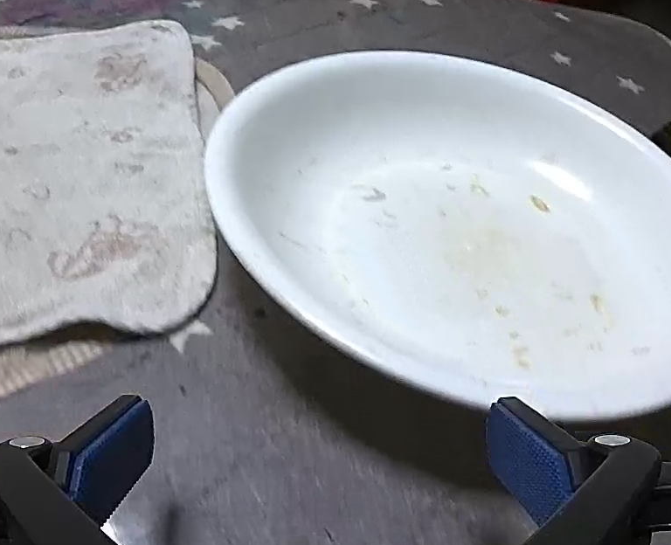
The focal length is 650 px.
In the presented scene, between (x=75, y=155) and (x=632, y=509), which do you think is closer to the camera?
(x=632, y=509)

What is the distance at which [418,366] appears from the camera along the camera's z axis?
0.577 feet

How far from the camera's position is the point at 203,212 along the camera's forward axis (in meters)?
0.270

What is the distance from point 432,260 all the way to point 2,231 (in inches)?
7.14

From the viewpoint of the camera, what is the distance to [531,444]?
0.115 meters

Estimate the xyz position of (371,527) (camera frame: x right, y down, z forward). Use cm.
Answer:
(1.1, 7.5, 18.1)

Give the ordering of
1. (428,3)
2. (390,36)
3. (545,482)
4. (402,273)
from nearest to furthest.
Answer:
1. (545,482)
2. (402,273)
3. (390,36)
4. (428,3)

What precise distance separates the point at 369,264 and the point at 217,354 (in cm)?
7.3

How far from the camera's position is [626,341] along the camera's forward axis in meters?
0.244

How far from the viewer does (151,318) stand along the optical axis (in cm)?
22.1

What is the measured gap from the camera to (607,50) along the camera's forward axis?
51.7 centimetres

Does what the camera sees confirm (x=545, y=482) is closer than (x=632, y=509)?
No

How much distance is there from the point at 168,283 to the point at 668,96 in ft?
1.411

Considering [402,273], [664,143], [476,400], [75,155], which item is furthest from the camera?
[664,143]

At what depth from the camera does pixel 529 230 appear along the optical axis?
29.2cm

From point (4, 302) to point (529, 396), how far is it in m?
0.185

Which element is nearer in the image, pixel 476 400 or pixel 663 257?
pixel 476 400

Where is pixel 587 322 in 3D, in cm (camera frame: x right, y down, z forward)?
(10.2, 2.1, 25.1)

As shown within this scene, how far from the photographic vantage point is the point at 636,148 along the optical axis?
0.974 feet

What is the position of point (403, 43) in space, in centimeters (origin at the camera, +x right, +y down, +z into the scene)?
(4.9, -16.4, 44.6)

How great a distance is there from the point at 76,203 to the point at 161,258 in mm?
59

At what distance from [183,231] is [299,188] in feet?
0.174

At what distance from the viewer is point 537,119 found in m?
0.324
